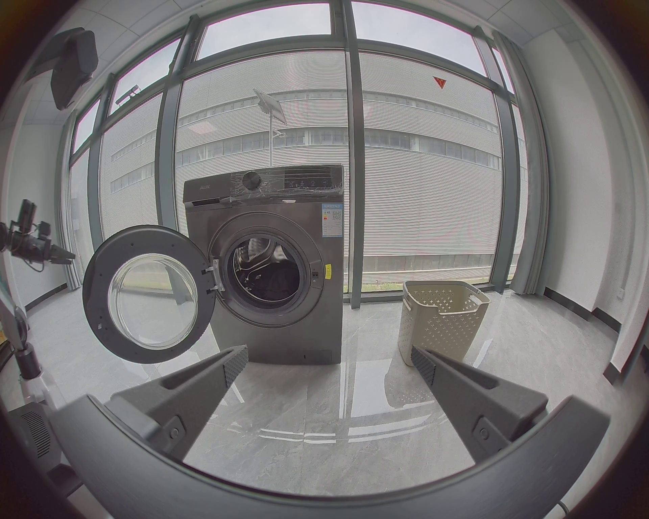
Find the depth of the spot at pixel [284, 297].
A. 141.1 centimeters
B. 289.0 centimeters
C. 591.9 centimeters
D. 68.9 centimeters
D.
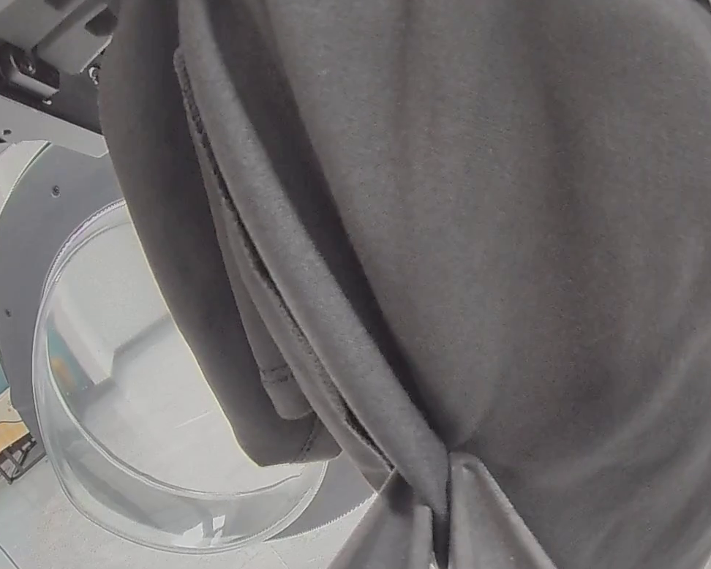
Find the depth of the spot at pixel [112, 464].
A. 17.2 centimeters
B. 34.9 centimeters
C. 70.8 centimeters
B.
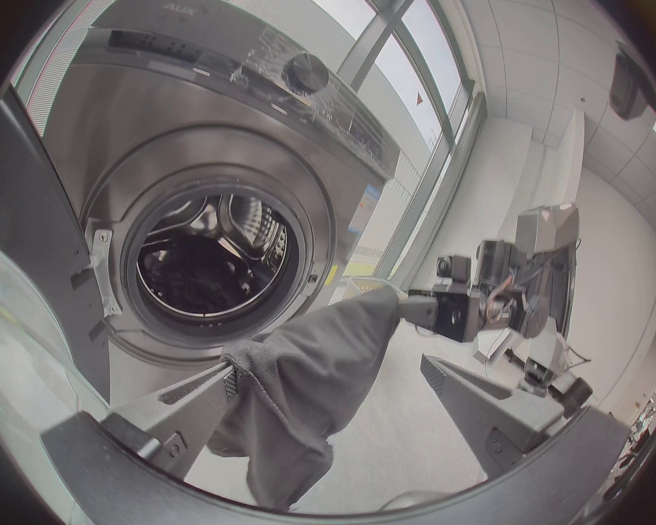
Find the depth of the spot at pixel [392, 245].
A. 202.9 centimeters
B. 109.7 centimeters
A.
